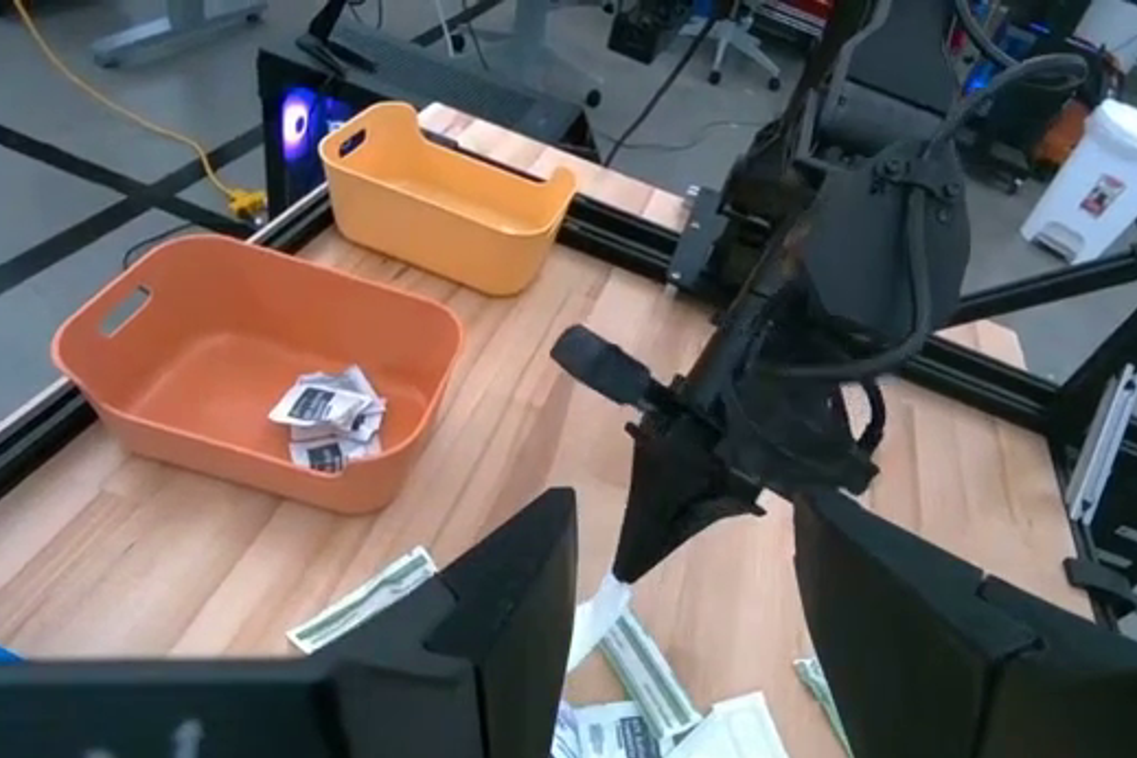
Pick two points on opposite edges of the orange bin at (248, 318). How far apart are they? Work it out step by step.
Actual size ≈ 15.3 cm
Edge pixels: (218, 477), (283, 256)
Size in the image = √((283 − 218)² + (477 − 256)²) = 230 px
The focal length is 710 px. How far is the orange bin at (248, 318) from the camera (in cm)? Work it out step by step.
Distance = focal length × actual size / size in the image = 710 × 15.3 / 230 = 47.2 cm
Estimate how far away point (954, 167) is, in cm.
26.9
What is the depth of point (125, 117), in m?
2.025
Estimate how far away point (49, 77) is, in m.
2.049
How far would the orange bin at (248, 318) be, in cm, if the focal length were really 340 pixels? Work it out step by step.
Distance = focal length × actual size / size in the image = 340 × 15.3 / 230 = 22.6 cm
